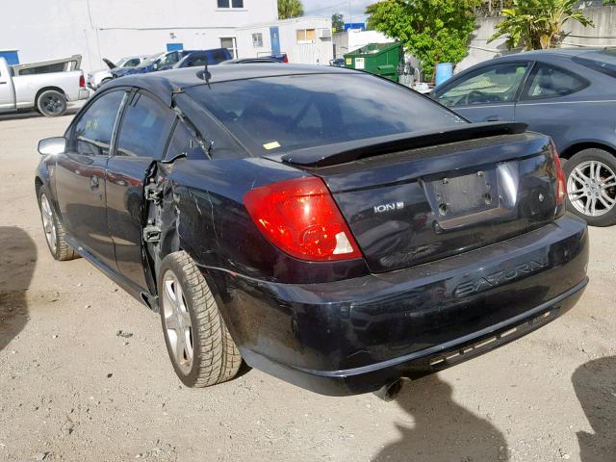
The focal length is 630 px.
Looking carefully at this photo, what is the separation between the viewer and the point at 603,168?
17.7 ft

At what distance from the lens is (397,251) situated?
2.45 metres

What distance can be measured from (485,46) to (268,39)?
47.2 ft

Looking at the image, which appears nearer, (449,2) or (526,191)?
(526,191)

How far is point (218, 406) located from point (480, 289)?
1386 millimetres

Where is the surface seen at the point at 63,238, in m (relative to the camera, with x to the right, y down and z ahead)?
(-2.01, 0.06, 5.14)

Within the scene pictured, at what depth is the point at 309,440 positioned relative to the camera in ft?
8.95

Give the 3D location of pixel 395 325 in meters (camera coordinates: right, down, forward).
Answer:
(0.32, 0.35, 2.33)

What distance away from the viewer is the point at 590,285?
4.20m

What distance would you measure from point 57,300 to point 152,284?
1448mm

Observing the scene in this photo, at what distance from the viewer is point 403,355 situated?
2387 millimetres

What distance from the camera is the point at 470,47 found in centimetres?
2081

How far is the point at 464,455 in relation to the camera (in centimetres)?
256

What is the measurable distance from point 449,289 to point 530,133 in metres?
1.13

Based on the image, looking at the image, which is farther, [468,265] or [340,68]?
[340,68]

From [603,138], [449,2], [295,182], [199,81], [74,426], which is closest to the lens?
[295,182]

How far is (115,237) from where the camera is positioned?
12.3 ft

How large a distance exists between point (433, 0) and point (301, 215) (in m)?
18.5

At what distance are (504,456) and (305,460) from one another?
2.66 ft

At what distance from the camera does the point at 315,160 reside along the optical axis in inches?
97.3

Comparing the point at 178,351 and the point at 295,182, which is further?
the point at 178,351

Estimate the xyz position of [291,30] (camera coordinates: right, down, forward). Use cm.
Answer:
(-82, -975, 3044)

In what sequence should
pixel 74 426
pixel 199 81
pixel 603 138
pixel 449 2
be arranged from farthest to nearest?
pixel 449 2 > pixel 603 138 > pixel 199 81 > pixel 74 426
